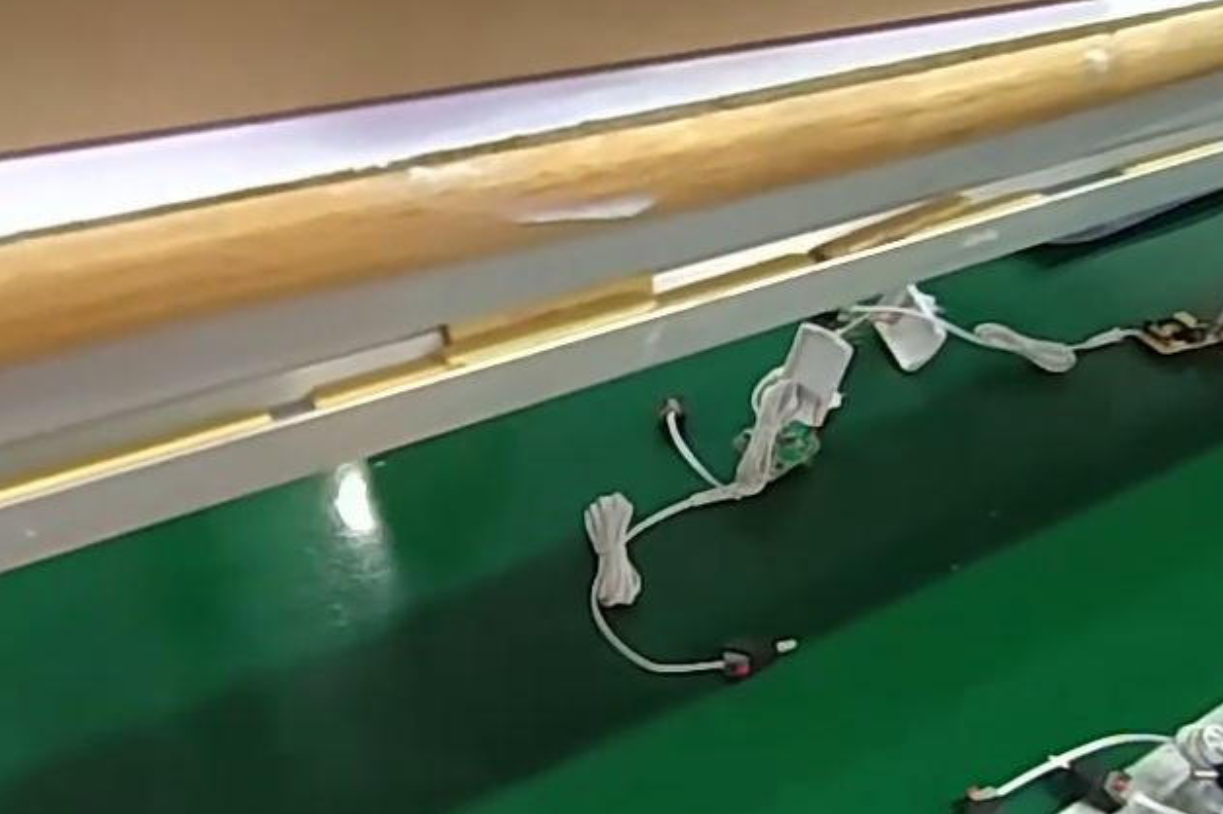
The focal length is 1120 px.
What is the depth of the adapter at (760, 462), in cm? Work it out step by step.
Edge pixels: (803, 323), (731, 677)
Actual size ≈ 21.3 cm
Apparent size = √((803 - 731)² + (677 - 323)²) = 361 px
Distance = focal length × actual size / apparent size = 1120 × 21.3 / 361 = 66.1 cm
